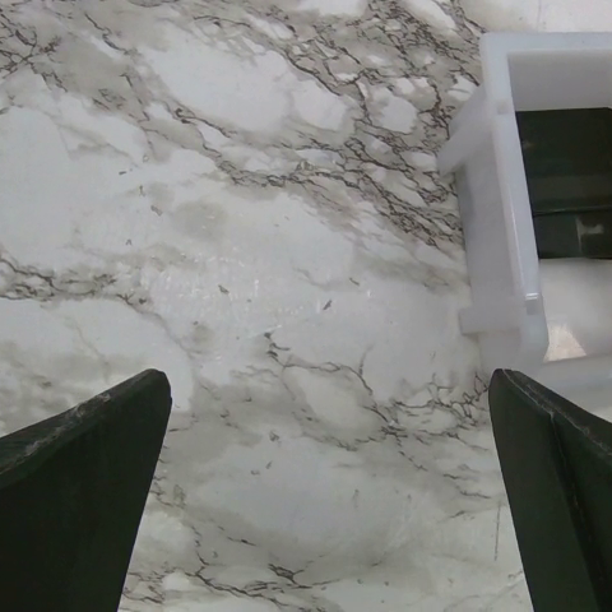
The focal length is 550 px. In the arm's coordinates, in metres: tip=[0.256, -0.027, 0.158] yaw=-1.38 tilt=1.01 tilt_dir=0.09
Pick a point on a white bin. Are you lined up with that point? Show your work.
White bin: pixel (610, 328)
Spot straight below the gripper: (294, 383)
Error right in the picture ≈ 0.186 m
Error up in the picture ≈ 0.032 m
Picture right, in the arm's axes = (cos(yaw), sin(yaw)) = (cos(-1.38), sin(-1.38)) = (0.190, -0.982)
Picture up, in the arm's axes = (-sin(yaw), cos(yaw)) = (0.982, 0.190)
Move = error right × picture right + error up × picture up = 0.186 × (0.190, -0.982) + 0.032 × (0.982, 0.190) = (0.067, -0.177) m
Goal = tip + move = (0.256, -0.027) + (0.067, -0.177) = (0.323, -0.204) m
Distance to move = √(0.067² + (-0.177)²) = 0.189 m
Lined up (within 0.02 m)? 0.189 ≥ 0.02, so no
